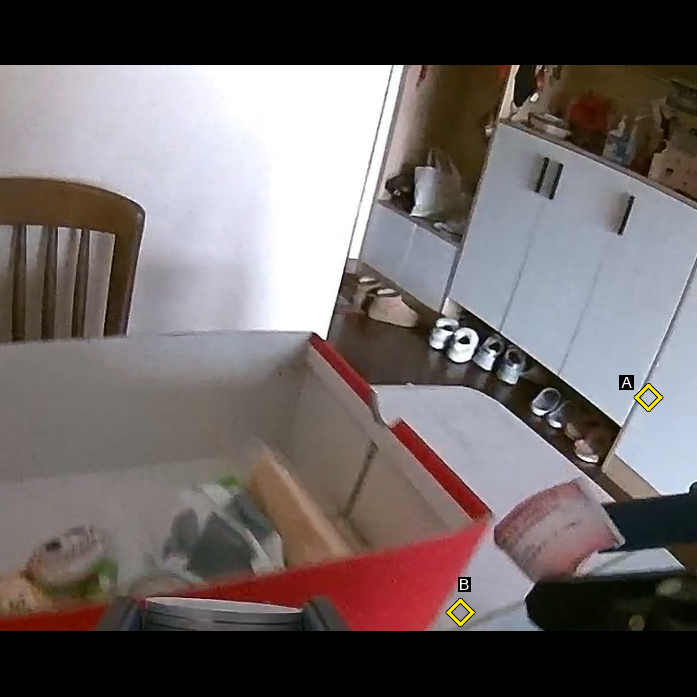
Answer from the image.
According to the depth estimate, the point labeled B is 0.42 metres from the camera.
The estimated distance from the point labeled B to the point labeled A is 1.92 metres.
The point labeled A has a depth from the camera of 2.10 metres.
